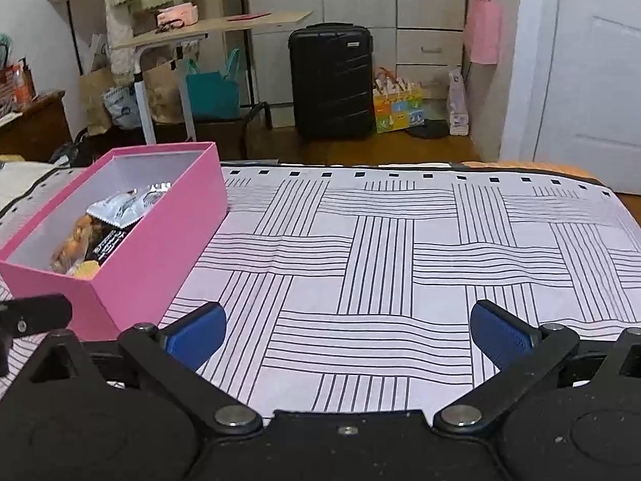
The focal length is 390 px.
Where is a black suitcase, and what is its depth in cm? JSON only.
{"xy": [333, 83], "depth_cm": 161.3}
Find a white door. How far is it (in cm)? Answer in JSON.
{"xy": [630, 57], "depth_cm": 106.0}
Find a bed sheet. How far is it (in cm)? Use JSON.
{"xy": [404, 253], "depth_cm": 45.7}
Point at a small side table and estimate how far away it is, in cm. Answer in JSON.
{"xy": [209, 29], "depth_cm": 90.5}
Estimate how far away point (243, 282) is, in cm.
42.7
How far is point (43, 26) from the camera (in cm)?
125.2
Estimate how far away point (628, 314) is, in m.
0.342
